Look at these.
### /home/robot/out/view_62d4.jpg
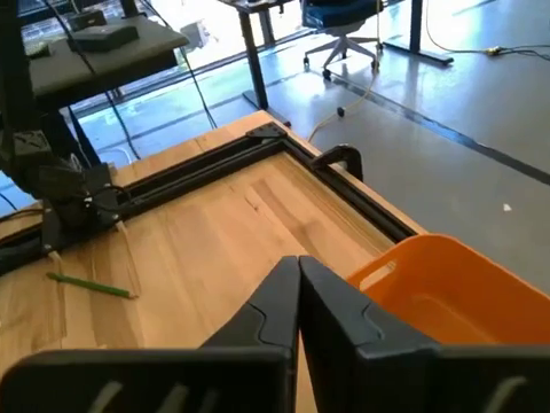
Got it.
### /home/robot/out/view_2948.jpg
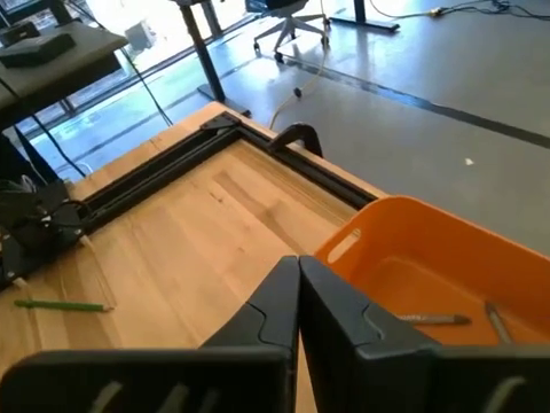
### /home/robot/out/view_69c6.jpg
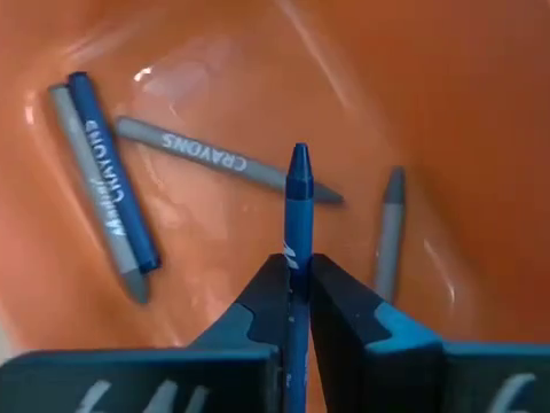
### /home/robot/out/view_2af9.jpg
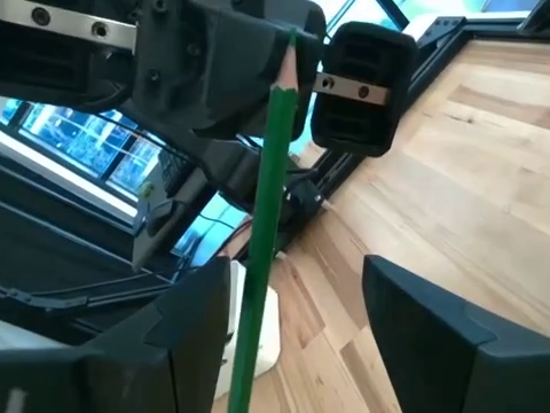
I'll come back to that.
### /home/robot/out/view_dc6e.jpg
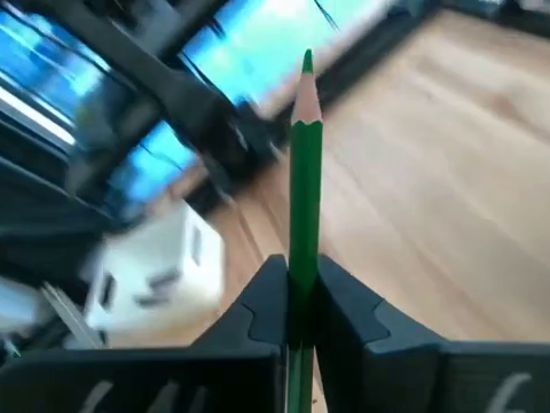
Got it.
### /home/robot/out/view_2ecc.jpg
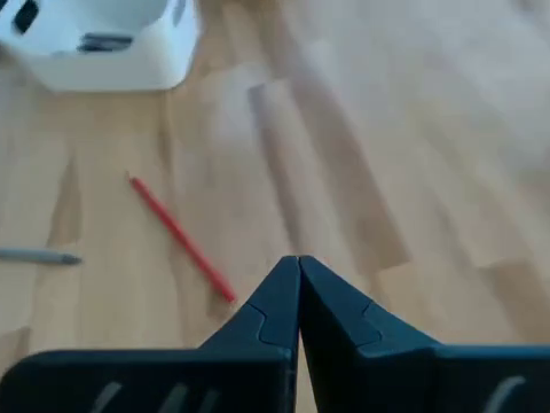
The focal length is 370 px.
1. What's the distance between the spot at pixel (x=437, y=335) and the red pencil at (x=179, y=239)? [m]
0.21 m
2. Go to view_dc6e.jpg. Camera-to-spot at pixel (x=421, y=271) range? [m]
0.36 m
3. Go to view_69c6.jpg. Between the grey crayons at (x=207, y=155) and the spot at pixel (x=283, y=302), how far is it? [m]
0.08 m
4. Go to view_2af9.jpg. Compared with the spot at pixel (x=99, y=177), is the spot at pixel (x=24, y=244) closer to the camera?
yes
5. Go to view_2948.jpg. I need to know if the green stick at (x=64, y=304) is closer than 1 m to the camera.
yes
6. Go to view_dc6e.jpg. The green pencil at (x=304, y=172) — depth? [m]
0.08 m
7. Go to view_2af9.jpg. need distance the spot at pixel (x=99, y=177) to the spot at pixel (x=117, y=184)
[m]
0.17 m
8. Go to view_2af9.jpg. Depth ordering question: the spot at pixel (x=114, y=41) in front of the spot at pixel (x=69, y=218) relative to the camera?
yes
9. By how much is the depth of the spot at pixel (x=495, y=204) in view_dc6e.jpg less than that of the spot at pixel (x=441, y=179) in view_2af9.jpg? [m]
0.08 m
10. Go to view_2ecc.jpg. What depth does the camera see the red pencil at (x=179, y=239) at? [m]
0.31 m
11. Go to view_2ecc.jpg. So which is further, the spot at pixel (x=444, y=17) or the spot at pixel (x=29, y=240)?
the spot at pixel (x=444, y=17)
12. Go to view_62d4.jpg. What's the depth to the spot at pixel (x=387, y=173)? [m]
1.97 m
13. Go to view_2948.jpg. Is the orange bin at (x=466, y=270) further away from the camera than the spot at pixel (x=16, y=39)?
no
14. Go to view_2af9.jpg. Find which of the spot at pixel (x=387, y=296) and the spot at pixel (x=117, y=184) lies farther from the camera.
the spot at pixel (x=117, y=184)
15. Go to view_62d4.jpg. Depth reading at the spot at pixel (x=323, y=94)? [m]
2.82 m
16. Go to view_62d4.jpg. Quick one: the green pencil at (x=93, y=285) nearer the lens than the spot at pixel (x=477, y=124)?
yes
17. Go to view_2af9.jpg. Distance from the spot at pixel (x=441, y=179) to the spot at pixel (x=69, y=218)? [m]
3.14 m
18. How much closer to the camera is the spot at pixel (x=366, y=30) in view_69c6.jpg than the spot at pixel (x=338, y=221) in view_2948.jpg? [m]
0.34 m
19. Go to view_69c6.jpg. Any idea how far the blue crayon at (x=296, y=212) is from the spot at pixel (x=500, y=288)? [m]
0.09 m
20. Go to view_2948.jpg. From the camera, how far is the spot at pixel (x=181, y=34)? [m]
3.40 m
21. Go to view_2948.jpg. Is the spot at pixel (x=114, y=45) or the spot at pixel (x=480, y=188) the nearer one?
the spot at pixel (x=114, y=45)
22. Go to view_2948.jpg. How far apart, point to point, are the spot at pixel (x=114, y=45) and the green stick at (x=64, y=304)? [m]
0.63 m
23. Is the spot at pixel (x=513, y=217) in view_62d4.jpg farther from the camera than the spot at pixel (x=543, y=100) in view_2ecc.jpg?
yes
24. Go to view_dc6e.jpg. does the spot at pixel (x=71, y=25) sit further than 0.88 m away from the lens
no
